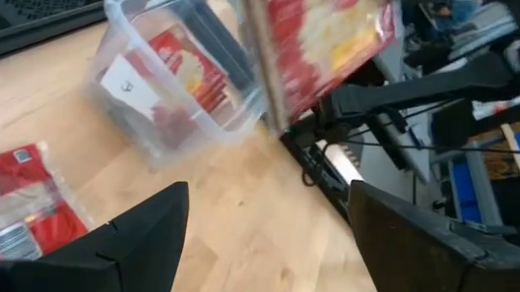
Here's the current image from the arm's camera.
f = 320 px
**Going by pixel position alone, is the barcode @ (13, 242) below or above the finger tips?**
Below.

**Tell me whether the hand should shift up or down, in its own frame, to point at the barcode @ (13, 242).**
Down.

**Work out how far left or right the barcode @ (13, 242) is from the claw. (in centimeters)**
20.8 cm to the left.

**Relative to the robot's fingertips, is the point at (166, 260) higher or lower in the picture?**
Lower.

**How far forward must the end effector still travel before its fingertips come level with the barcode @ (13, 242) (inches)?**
5.2 in.

